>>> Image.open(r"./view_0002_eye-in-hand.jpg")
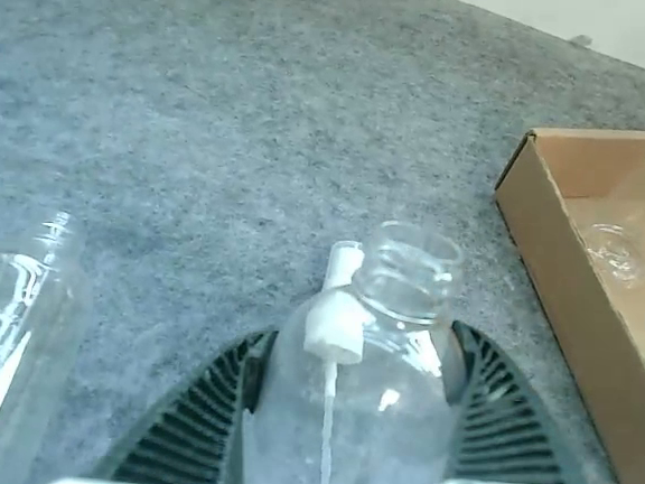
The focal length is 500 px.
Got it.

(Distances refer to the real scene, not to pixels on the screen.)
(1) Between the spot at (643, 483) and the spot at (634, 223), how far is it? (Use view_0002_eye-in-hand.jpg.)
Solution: Roughly 137 millimeters in a straight line.
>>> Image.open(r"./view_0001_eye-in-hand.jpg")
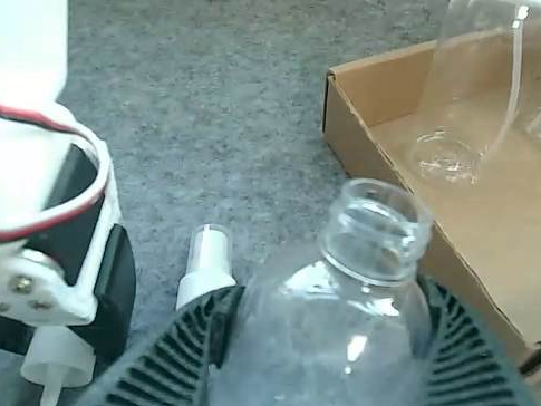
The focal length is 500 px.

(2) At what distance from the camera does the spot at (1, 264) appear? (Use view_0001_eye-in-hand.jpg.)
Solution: I'd say 111 millimeters.
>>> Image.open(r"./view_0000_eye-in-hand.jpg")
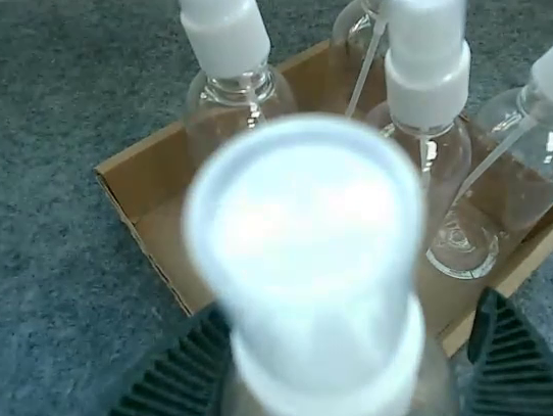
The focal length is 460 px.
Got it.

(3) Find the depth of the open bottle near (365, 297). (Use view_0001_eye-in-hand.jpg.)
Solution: Roughly 98 millimeters.
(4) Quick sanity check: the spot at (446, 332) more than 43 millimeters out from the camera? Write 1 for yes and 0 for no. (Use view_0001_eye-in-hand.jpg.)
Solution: 1
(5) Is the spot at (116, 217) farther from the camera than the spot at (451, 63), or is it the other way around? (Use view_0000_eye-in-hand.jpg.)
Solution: the spot at (116, 217)
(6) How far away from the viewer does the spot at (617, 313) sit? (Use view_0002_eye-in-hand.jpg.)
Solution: The camera is 169 millimeters from the spot at (617, 313).
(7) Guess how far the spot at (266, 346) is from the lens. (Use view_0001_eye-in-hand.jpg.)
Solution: I'd say 101 millimeters.
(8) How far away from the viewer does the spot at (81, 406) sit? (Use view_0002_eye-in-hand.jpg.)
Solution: The depth is 165 millimeters.
